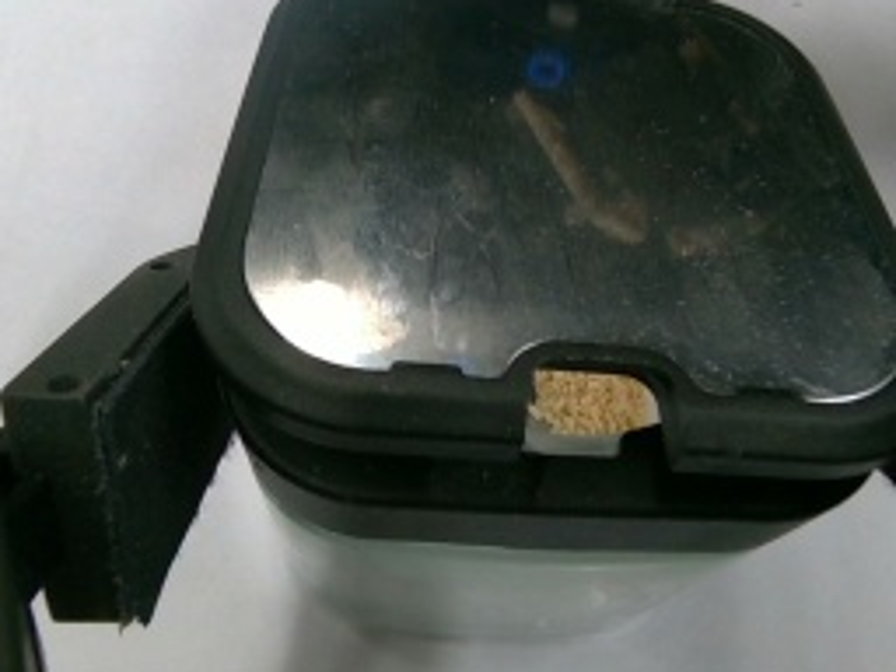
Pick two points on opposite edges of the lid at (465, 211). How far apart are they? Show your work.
Actual span ≈ 7.0 cm
Endpoints: (213, 197), (894, 237)
Apparent span = √((894 − 213)² + (237 − 197)²) = 682 px
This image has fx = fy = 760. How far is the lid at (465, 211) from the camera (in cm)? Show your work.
Distance = focal length × actual span ÷ apparent span = 760 × 7.0 ÷ 682 = 7.8 cm
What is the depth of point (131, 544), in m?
0.072
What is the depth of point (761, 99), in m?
0.089
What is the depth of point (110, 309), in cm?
8.1
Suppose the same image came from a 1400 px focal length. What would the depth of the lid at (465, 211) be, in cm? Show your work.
Distance = focal length × actual span ÷ apparent span = 1400 × 7.0 ÷ 682 = 14.4 cm
